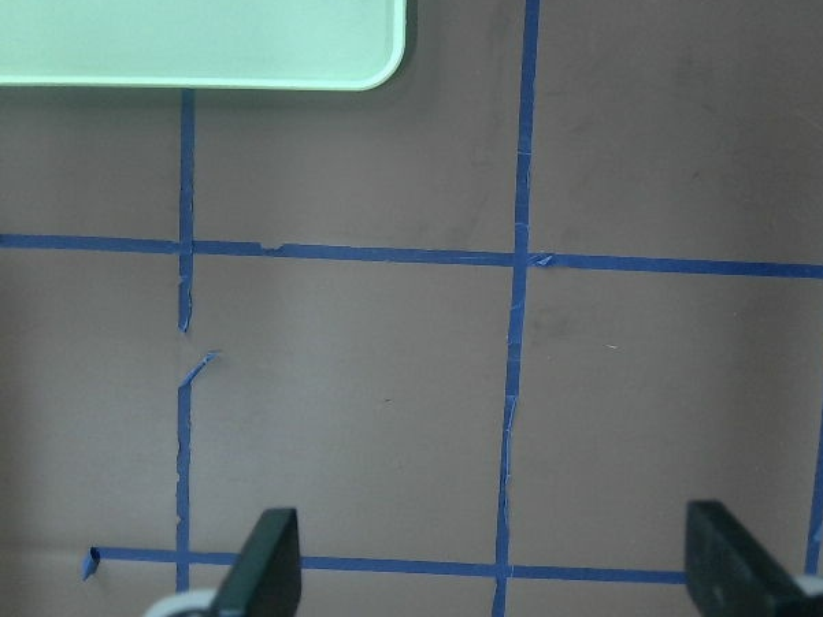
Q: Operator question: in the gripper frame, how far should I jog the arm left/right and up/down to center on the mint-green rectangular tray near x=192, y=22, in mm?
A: You'd move 190 millimeters left and 216 millimeters up.
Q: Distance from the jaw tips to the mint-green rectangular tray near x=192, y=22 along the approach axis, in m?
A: Estimated 0.308 meters.
